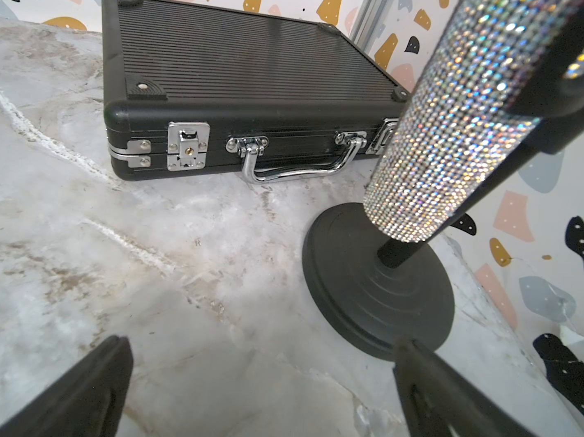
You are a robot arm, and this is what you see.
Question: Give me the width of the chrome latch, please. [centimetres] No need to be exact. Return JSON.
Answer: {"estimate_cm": 3}

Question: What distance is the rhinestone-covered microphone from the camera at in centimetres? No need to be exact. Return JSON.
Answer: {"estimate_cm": 10}

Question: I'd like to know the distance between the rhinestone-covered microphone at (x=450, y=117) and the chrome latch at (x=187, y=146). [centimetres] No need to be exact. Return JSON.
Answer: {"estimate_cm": 15}

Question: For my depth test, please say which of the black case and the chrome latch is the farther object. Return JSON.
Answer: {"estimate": "black case"}

